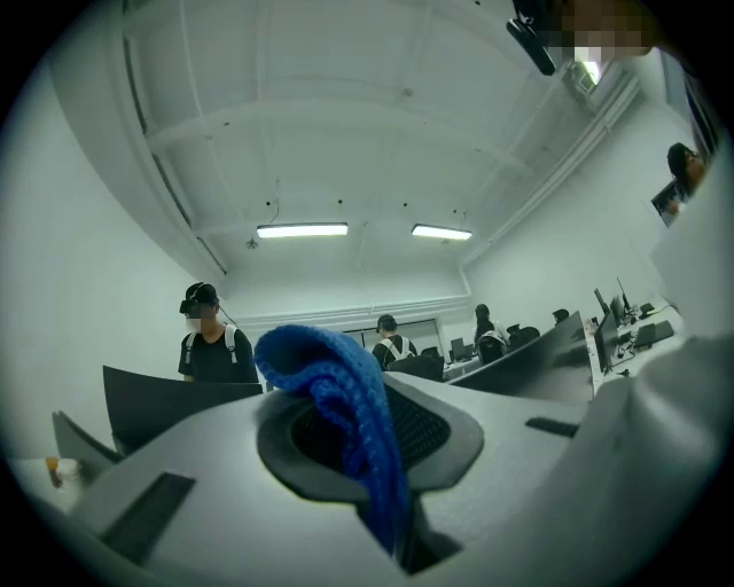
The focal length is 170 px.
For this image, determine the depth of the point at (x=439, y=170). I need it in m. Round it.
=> It's roughly 2.1 m from the lens.
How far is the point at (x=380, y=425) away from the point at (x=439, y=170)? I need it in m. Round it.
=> Roughly 3.0 m.
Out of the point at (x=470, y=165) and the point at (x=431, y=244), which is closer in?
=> The point at (x=470, y=165) is nearer the lens.
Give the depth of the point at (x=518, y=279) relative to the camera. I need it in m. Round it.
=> 2.6 m.
